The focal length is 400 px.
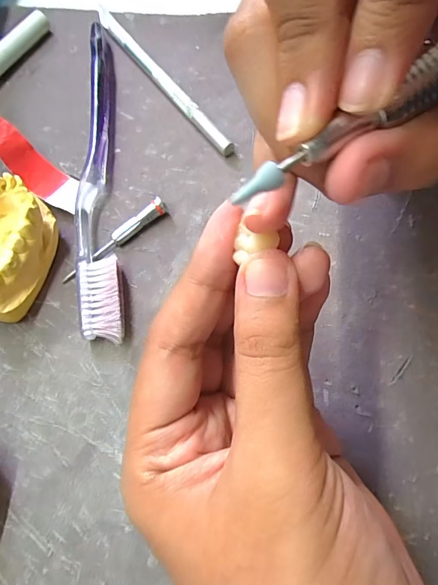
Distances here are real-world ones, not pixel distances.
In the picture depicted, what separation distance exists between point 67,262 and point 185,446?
11.7 cm

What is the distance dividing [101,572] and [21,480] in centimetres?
4.6

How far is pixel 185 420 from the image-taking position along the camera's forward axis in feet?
0.363

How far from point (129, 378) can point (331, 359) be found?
0.286 feet

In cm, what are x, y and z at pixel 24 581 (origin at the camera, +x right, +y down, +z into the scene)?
(-7.1, 10.5, 14.5)

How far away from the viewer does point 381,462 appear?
15.8cm

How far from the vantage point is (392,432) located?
0.161 metres

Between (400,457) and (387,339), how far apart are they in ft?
0.157

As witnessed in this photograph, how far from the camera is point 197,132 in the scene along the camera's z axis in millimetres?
215

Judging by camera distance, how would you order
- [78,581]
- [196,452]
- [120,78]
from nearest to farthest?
[196,452], [78,581], [120,78]

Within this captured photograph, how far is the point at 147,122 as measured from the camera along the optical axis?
0.718ft

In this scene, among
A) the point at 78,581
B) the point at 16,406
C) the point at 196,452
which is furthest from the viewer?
the point at 16,406

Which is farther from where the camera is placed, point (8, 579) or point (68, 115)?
point (68, 115)

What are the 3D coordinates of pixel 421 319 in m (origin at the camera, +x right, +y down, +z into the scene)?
(0.090, 0.012, 0.176)

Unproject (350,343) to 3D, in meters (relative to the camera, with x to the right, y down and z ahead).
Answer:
(0.057, 0.022, 0.173)

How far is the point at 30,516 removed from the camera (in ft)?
0.500

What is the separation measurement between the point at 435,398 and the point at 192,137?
172mm

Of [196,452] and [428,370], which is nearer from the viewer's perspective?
[196,452]

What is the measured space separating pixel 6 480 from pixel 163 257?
0.369 feet

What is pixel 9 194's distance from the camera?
0.577ft

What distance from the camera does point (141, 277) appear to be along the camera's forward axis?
0.613ft

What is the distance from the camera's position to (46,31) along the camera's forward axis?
0.241 m

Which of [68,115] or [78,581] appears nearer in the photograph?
[78,581]
